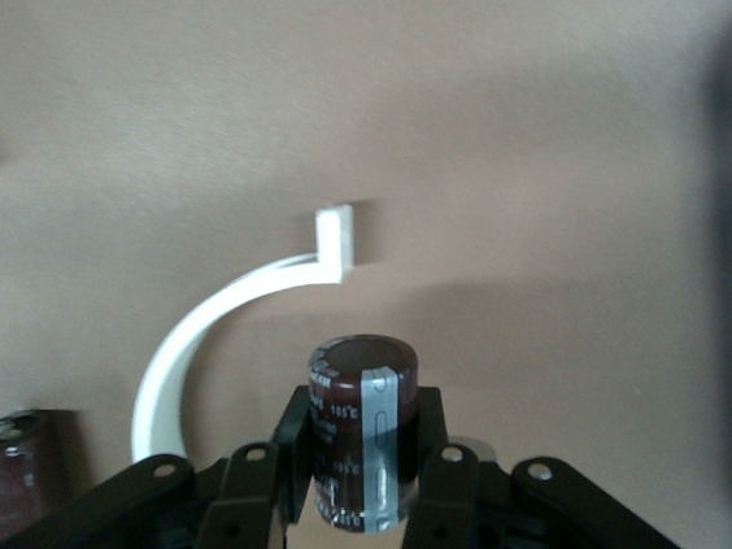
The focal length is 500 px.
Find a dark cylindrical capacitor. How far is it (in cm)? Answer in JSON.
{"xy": [362, 374], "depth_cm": 12.6}
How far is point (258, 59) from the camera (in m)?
0.182
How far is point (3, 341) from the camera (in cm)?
21.4
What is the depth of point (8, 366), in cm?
21.7
